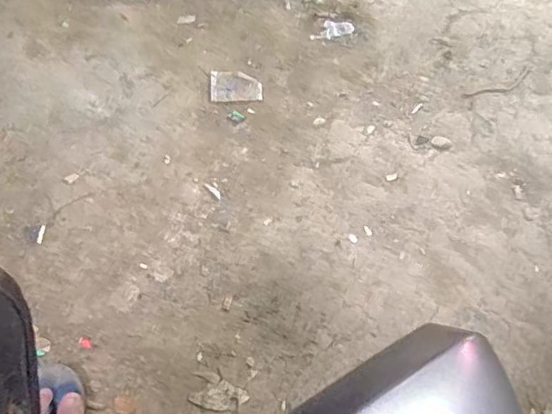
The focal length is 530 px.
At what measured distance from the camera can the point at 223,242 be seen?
0.85 meters

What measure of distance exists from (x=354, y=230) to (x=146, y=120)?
16.44 inches

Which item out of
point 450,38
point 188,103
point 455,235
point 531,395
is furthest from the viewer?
point 450,38

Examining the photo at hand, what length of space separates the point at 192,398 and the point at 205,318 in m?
0.11

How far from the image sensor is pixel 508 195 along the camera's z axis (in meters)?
0.90

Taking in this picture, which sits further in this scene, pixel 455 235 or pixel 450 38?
pixel 450 38

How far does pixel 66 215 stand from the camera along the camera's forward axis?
2.797ft

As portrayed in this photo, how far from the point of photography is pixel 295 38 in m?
1.06

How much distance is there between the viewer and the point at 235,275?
32.26 inches

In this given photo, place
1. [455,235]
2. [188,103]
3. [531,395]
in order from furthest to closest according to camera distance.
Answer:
1. [188,103]
2. [455,235]
3. [531,395]

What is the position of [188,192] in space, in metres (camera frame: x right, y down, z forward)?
(-0.147, -0.025, 0.889)

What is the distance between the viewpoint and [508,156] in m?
0.93

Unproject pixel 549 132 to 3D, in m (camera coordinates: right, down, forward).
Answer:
(0.498, -0.136, 0.960)

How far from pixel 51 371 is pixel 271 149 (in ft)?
1.62

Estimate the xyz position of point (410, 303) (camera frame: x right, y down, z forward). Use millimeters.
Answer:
(200, 144, 782)

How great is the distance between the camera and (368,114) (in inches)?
38.71

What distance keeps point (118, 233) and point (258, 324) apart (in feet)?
0.89

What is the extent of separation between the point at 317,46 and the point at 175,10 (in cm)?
29.9

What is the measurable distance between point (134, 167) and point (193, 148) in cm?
10.6

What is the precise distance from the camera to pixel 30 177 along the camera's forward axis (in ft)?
2.92

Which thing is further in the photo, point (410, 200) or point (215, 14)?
point (215, 14)

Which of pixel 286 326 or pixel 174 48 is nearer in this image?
pixel 286 326

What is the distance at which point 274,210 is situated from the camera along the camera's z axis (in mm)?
876
